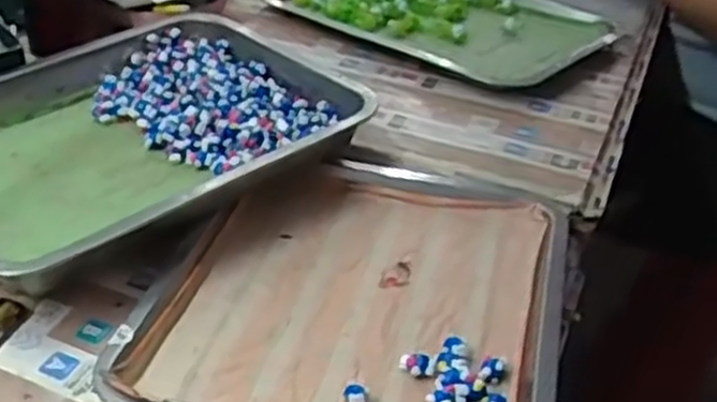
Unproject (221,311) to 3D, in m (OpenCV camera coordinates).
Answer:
(-0.090, 0.073, 0.555)

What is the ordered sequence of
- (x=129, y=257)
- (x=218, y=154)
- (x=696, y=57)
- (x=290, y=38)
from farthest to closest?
1. (x=696, y=57)
2. (x=290, y=38)
3. (x=218, y=154)
4. (x=129, y=257)

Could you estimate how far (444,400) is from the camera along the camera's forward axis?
49.9 centimetres

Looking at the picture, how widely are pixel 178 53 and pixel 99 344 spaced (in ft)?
0.990

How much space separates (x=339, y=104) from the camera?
0.697m

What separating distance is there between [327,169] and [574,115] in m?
0.234

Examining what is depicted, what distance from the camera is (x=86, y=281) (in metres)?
0.564

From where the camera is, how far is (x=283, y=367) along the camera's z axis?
0.532 meters

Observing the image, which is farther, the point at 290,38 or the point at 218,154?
the point at 290,38

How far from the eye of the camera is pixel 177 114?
683 mm

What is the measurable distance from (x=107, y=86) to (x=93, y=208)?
0.497ft

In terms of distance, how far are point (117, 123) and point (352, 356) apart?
305mm

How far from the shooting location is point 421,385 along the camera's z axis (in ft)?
1.696

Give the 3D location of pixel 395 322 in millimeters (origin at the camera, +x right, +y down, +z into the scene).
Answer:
(24, 80, 567)

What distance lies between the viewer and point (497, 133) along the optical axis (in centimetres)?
72.7

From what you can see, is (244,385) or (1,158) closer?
(244,385)

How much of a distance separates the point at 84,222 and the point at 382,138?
0.252 meters

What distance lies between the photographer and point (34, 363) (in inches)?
20.11

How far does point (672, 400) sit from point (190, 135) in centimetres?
110.9

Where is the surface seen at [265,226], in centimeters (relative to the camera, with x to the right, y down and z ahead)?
(-6.9, 1.9, 63.2)

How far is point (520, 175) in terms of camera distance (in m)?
0.684

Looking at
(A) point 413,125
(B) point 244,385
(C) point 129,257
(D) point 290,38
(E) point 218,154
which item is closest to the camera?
(B) point 244,385
